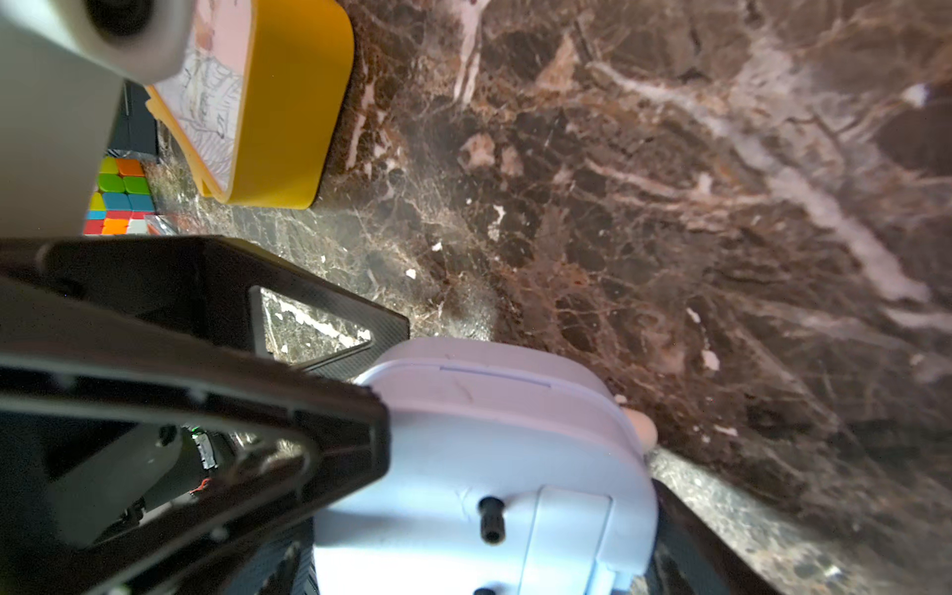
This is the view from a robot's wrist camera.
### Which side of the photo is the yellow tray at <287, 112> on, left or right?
left

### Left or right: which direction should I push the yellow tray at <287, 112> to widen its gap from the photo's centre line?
left

